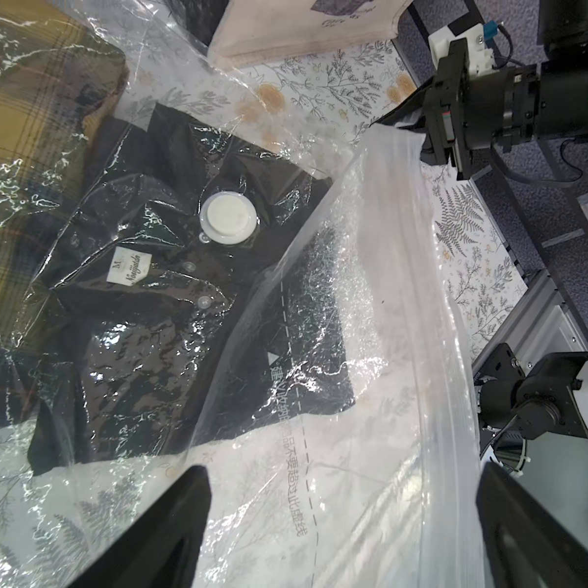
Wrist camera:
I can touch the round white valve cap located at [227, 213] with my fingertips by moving 11.2 centimetres to the left, 0.3 centimetres up and 27.1 centimetres forward.
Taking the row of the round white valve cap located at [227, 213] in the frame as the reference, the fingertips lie below it.
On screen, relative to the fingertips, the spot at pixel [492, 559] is lower.
